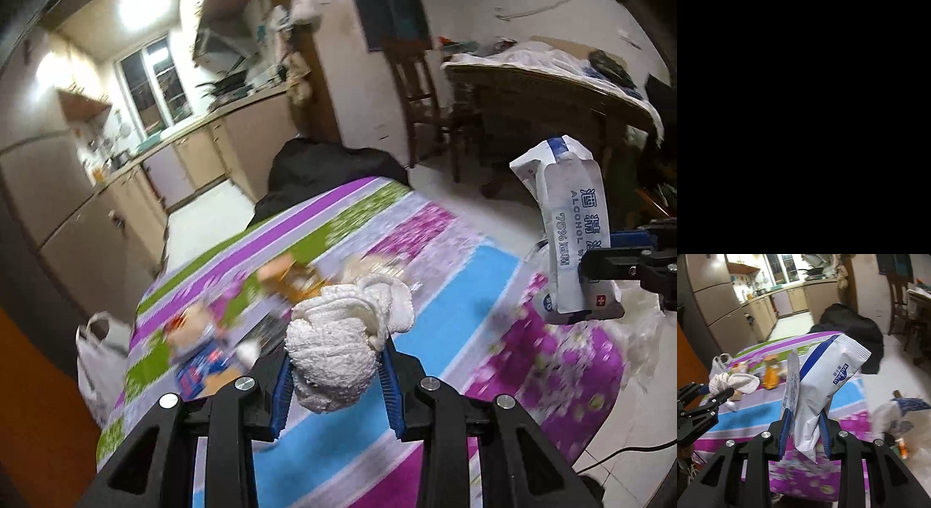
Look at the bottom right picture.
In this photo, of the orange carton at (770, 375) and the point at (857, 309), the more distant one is the point at (857, 309).
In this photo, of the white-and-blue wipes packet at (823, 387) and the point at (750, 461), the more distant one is the white-and-blue wipes packet at (823, 387).
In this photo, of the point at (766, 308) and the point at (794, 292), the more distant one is the point at (794, 292).
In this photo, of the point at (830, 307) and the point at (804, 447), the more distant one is the point at (830, 307).
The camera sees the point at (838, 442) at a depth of 7 cm.
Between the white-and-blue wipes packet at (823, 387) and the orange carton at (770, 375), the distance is 25 cm.
